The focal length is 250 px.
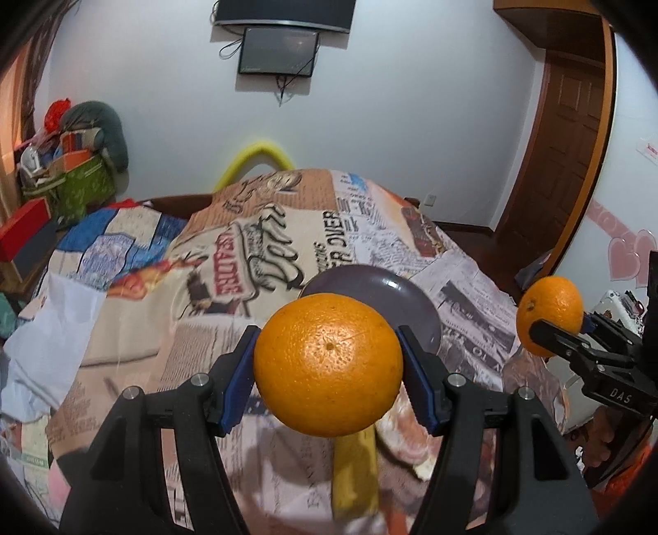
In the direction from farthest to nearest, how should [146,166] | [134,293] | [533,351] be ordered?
[146,166]
[134,293]
[533,351]

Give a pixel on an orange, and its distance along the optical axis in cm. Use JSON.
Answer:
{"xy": [327, 364], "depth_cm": 8.2}

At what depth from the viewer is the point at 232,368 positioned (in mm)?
80

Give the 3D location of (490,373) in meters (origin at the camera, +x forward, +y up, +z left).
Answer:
(0.267, -0.143, -0.214)

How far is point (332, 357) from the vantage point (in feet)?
0.273

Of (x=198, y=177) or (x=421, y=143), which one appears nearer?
(x=198, y=177)

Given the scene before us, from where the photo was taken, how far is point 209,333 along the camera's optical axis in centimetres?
25.9

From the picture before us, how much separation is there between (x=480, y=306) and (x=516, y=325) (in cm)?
27.8

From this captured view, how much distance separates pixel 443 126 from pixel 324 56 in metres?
0.940

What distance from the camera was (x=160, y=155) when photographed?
3.786 ft

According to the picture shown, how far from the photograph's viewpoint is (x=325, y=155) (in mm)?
1445

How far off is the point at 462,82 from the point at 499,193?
3.725 ft

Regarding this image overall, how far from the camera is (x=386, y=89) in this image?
1233 millimetres

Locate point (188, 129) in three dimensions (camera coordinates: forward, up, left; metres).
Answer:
(1.122, 0.774, 0.805)

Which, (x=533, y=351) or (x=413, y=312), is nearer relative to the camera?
(x=533, y=351)

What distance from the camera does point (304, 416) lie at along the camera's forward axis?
78mm

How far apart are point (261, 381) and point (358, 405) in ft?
0.121

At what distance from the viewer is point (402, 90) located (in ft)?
4.103
